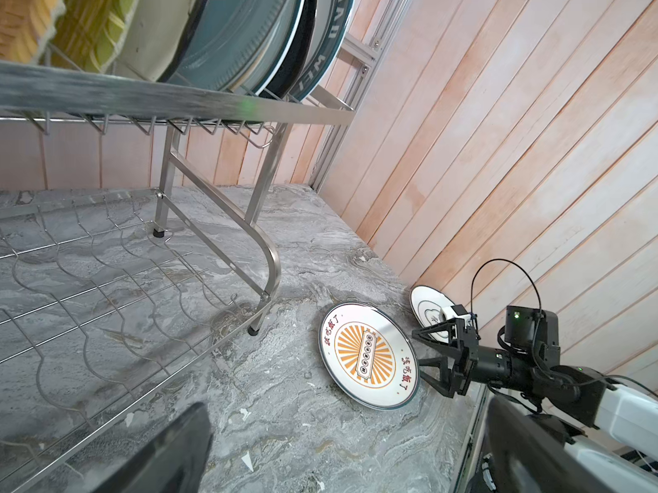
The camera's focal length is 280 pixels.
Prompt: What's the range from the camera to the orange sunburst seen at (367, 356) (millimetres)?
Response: 499

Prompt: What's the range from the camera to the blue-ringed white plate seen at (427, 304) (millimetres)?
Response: 711

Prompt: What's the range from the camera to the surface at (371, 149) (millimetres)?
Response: 831

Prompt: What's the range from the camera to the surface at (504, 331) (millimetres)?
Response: 449

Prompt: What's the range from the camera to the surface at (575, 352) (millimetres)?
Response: 605

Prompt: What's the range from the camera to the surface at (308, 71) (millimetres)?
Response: 234

